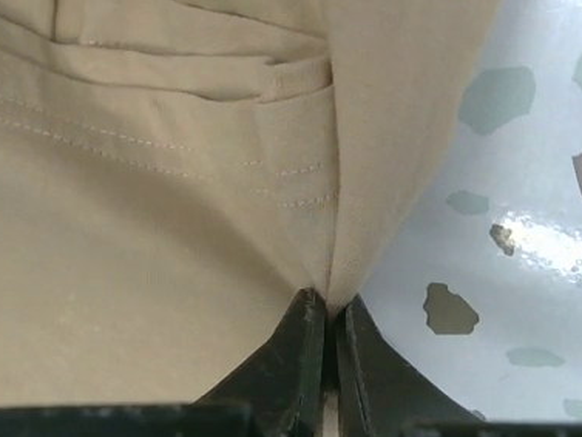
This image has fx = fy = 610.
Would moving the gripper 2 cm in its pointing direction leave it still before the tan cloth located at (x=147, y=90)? Yes
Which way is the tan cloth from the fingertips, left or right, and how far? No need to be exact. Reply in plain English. The left/right gap between the gripper fingers and the tan cloth measures 5 cm to the left.
